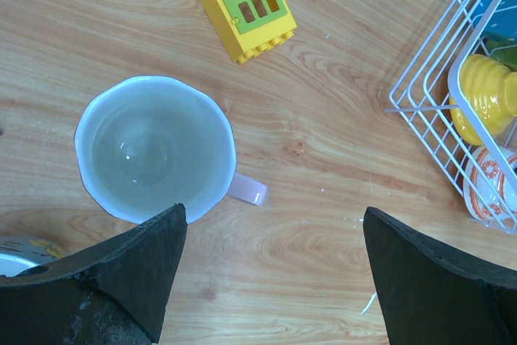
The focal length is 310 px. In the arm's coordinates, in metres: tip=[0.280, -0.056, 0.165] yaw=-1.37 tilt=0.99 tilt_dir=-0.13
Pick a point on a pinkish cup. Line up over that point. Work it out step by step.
Pinkish cup: at (154, 147)
Spot straight below the gripper: (200, 197)
Offset right in the picture ~ -0.042 m
Offset up in the picture ~ 0.042 m
Picture right, in the arm's axes = (cos(yaw), sin(yaw)) = (cos(-1.37), sin(-1.37)) = (0.199, -0.980)
Picture up, in the arm's axes = (-sin(yaw), cos(yaw)) = (0.980, 0.199)
Move = offset right * picture right + offset up * picture up = -0.042 * (0.199, -0.980) + 0.042 * (0.980, 0.199) = (0.033, 0.050) m
Goal = tip + move = (0.280, -0.056) + (0.033, 0.050) = (0.313, -0.006) m
Distance to move = sqrt(0.033**2 + 0.050**2) = 0.060 m
Already lined up (within 0.02 m)? 0.060 >= 0.02, so no
